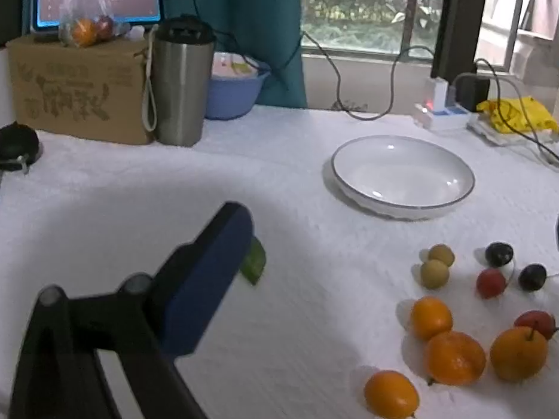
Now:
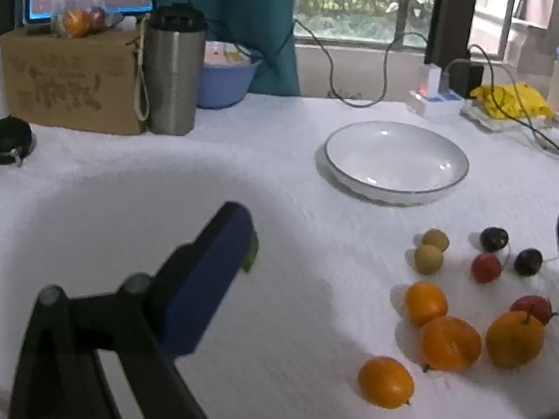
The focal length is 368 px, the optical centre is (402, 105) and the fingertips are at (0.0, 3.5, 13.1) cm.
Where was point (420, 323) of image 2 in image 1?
[426, 338]
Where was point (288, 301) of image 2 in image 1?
[294, 313]
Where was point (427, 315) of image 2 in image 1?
[433, 329]
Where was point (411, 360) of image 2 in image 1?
[416, 374]
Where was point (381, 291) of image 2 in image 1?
[387, 305]
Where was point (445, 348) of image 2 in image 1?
[450, 362]
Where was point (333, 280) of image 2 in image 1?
[339, 293]
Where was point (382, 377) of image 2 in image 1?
[387, 390]
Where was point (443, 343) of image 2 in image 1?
[448, 358]
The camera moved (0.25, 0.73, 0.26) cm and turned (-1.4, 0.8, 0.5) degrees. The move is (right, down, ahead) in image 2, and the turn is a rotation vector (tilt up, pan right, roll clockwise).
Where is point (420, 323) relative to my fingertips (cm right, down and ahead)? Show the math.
Match in image 1: (426, 338)
Lens distortion: too large to triangulate
Depth by eye ≈ 23.8 cm
Right of the camera ≈ 1.3 cm
Down from the camera ≈ 16.2 cm
Offset = (right, down, depth) − fingertips = (1.3, 16.2, 23.8) − (0.0, 3.5, 13.1) = (1.3, 12.7, 10.7) cm
Between the fingers? no
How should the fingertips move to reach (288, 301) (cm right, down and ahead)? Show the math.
Match in image 1: (294, 313)
Lens distortion: too large to triangulate
Depth by eye ≈ 24.6 cm
Right of the camera ≈ -8.9 cm
Down from the camera ≈ 15.3 cm
Offset = (right, down, depth) − fingertips = (-8.9, 15.3, 24.6) − (0.0, 3.5, 13.1) = (-8.9, 11.8, 11.5) cm
Between the fingers? no
